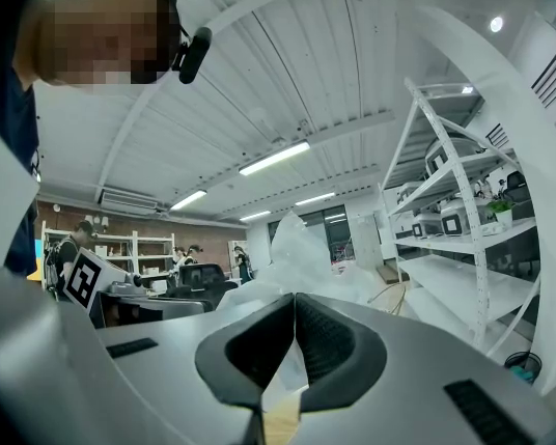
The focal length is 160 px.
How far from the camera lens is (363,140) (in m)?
2.459

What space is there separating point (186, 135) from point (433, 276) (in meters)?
3.500

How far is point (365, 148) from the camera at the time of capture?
272.2 cm

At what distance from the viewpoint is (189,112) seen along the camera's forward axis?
159.1 cm

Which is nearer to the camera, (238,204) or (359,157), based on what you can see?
(359,157)

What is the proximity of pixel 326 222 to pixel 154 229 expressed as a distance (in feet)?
17.261

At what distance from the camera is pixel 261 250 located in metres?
4.899

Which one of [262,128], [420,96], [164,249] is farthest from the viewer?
[164,249]

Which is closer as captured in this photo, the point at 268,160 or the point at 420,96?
the point at 420,96

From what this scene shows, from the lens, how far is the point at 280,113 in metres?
1.837

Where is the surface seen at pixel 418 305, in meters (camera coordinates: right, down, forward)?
(1.711, 1.064, 1.365)

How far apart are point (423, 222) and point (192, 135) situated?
307.3cm

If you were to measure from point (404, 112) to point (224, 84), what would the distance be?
2.470m

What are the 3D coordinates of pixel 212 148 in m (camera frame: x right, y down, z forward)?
(-1.091, -1.182, 2.349)

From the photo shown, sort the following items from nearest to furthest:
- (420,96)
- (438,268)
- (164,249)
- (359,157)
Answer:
(420,96) → (438,268) → (359,157) → (164,249)

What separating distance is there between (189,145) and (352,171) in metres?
3.668

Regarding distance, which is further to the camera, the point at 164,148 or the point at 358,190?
the point at 358,190

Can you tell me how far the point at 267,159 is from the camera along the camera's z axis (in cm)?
221.2

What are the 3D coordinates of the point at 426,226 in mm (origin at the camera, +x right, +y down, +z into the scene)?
(1455, 50, 1147)

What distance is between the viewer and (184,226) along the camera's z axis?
4.676 metres

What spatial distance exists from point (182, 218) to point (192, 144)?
2937 mm

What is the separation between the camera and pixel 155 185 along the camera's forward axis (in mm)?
3031

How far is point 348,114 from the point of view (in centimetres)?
186.3
